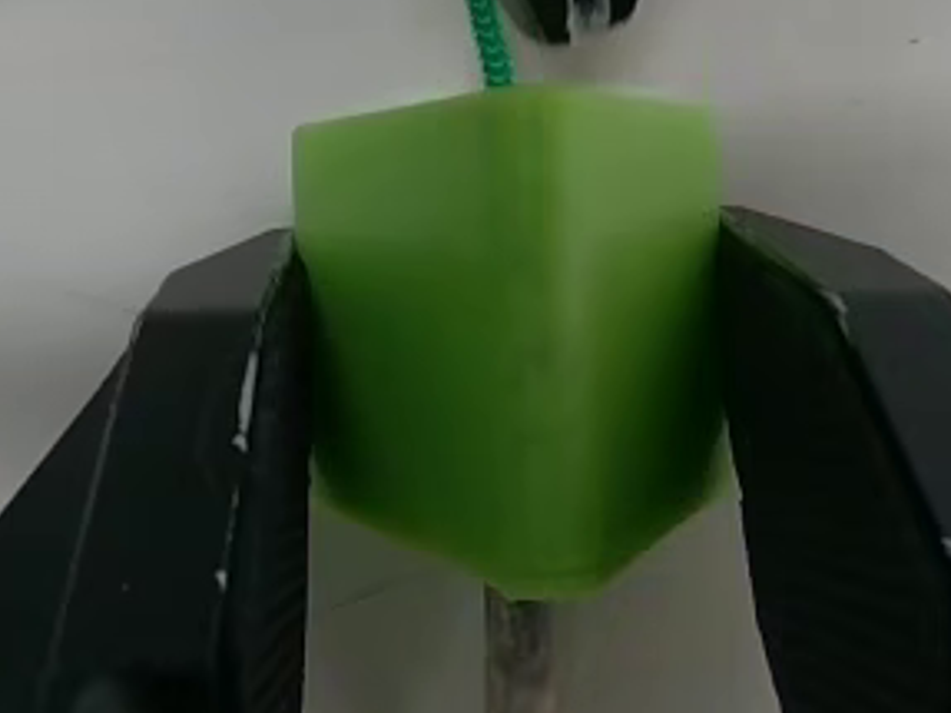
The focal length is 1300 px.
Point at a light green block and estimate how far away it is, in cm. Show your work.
Position in the image: (505, 247)
Opposite edges: (505, 91), (511, 595)
Size in the image = √((511 - 505)² + (595 - 91)²) = 504 px
Actual size ≈ 3.0 cm
Depth = focal length · actual size / size in the image = 1300 · 3.0 / 504 = 7.7 cm
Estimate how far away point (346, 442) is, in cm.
9.1
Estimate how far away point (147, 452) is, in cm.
6.9
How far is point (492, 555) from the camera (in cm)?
7.9
